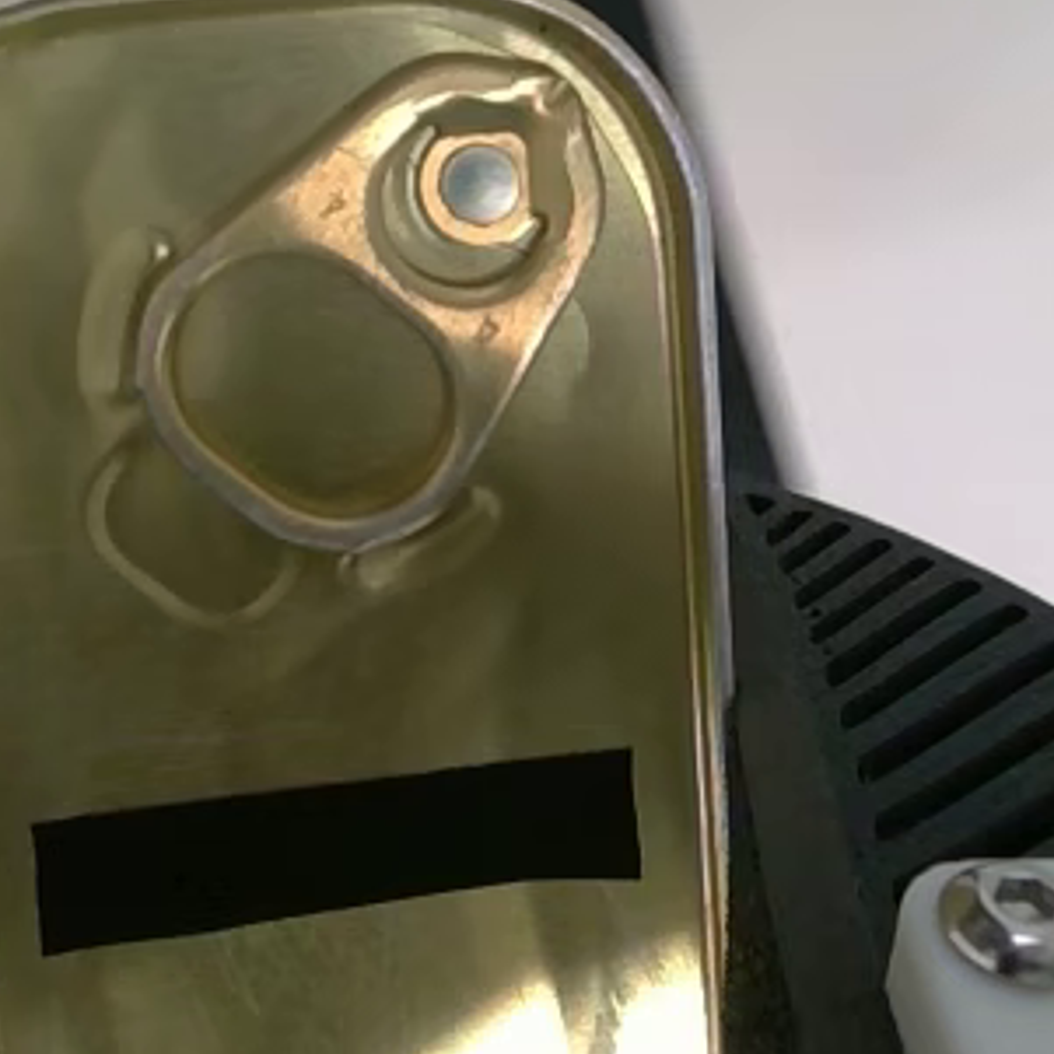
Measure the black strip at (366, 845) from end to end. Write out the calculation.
True span ≈ 3.8 cm
Endpoints: (38, 889), (635, 810)
Span in the image = √((635 - 38)² + (889 - 810)²) = 602 px
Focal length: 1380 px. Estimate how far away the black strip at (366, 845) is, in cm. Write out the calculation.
Depth = focal length · true span / span in the image = 1380 · 3.8 / 602 = 8.7 cm
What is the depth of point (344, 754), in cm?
8.7
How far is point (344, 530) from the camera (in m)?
0.085
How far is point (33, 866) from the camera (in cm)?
8.6
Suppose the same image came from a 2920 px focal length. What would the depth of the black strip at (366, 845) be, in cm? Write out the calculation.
Depth = focal length · true span / span in the image = 2920 · 3.8 / 602 = 18.4 cm
